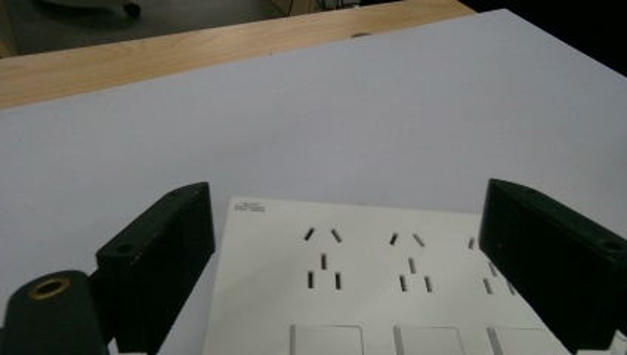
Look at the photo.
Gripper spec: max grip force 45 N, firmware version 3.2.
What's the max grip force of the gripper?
45 N
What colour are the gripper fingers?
Black
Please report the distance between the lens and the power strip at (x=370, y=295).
14.5 cm
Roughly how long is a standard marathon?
About 42.2 km
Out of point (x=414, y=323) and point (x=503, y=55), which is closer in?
point (x=414, y=323)
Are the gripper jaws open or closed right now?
Open
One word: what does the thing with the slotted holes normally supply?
Electricity
